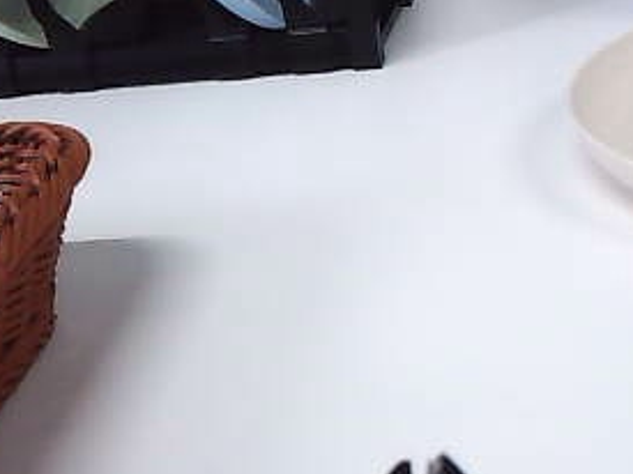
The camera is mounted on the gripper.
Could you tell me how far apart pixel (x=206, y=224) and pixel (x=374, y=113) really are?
11.9 centimeters.
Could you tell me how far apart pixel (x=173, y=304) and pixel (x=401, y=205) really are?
10.4 centimeters.
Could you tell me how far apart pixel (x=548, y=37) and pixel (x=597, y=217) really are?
20.6 centimeters.
